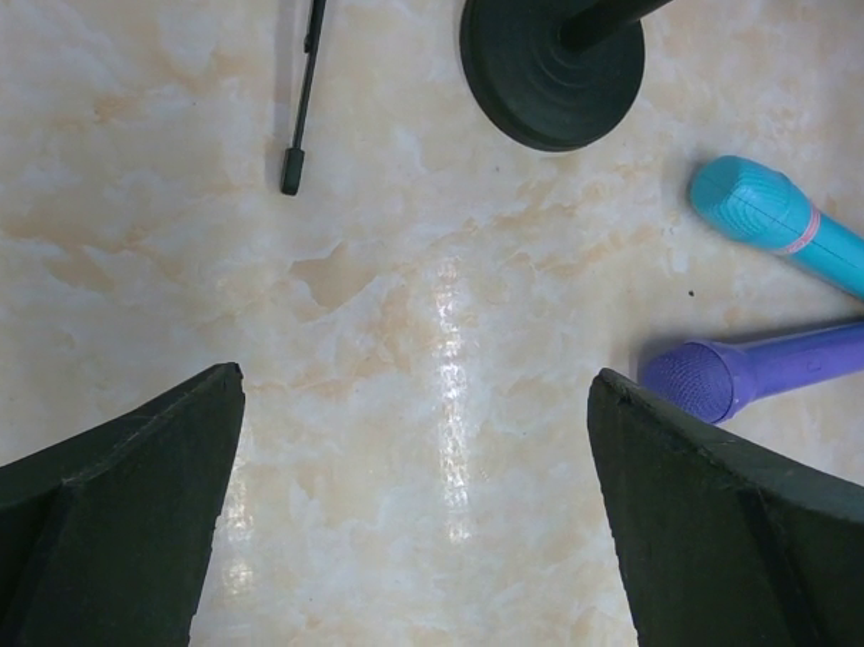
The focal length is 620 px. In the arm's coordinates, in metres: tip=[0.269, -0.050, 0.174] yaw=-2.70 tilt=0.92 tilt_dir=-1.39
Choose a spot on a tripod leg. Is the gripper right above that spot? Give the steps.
Tripod leg: at (291, 171)
Going straight down, the gripper lands at: (301, 347)
Gap right in the picture ≈ -0.008 m
Gap up in the picture ≈ 0.082 m
Picture right, in the arm's axes = (cos(yaw), sin(yaw)) = (cos(-2.70), sin(-2.70)) = (-0.904, -0.427)
Picture up, in the arm's axes = (-sin(yaw), cos(yaw)) = (0.427, -0.904)
Move = gap right × picture right + gap up × picture up = -0.008 × (-0.904, -0.427) + 0.082 × (0.427, -0.904) = (0.042, -0.071) m
Goal = tip + move = (0.269, -0.050) + (0.042, -0.071) = (0.311, -0.121) m
Length of the move = √(0.042² + (-0.071)²) = 0.082 m
Lined up (within 0.02 m)? 0.082 ≥ 0.02, so no
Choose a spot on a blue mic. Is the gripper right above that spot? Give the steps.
Blue mic: at (814, 238)
Going straight down, the gripper lands at: (301, 347)
Gap right in the picture ≈ 0.301 m
Gap up in the picture ≈ 0.063 m
Picture right, in the arm's axes = (cos(yaw), sin(yaw)) = (cos(-2.70), sin(-2.70)) = (-0.904, -0.427)
Picture up, in the arm's axes = (-sin(yaw), cos(yaw)) = (0.427, -0.904)
Move = gap right × picture right + gap up × picture up = 0.301 × (-0.904, -0.427) + 0.063 × (0.427, -0.904) = (-0.245, -0.185) m
Goal = tip + move = (0.269, -0.050) + (-0.245, -0.185) = (0.024, -0.235) m
Length of the move = √((-0.245)² + (-0.185)²) = 0.307 m
Lined up (within 0.02 m)? 0.307 ≥ 0.02, so no
